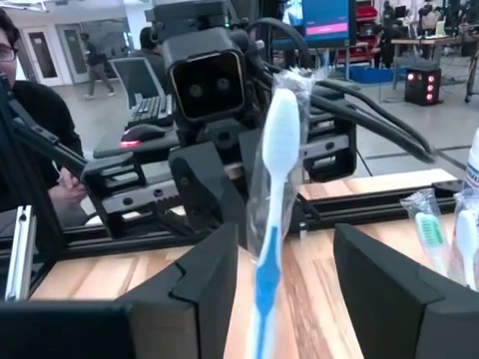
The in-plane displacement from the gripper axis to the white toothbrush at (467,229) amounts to 14.0 centimeters right and 5.7 centimeters down.
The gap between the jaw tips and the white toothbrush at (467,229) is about 18.4 centimeters.
